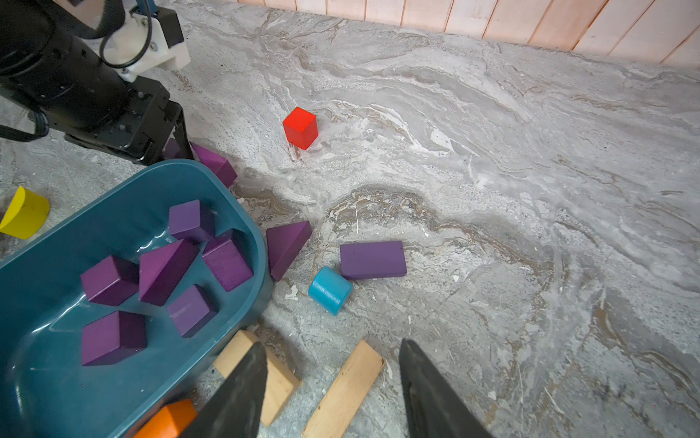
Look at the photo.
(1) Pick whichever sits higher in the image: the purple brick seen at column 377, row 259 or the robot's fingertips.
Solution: the purple brick seen at column 377, row 259
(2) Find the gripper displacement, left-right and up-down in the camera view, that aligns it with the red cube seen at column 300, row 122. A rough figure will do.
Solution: left: 45 millimetres; up: 50 millimetres
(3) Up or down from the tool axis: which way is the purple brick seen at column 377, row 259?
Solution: down
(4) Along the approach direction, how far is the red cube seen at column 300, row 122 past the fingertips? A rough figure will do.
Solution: roughly 245 millimetres
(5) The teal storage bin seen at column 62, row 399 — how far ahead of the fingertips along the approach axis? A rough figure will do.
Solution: roughly 56 millimetres
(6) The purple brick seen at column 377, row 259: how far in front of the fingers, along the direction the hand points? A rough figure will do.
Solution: roughly 126 millimetres
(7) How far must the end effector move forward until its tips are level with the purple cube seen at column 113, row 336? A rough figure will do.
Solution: roughly 72 millimetres
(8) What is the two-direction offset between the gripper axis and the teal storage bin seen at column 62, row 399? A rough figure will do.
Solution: left: 233 millimetres; down: 135 millimetres
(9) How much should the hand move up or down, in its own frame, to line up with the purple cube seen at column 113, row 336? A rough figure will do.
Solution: down: 83 millimetres
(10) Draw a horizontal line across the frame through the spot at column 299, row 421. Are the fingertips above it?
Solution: yes
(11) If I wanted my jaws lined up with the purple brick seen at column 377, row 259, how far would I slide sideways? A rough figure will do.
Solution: right: 38 millimetres
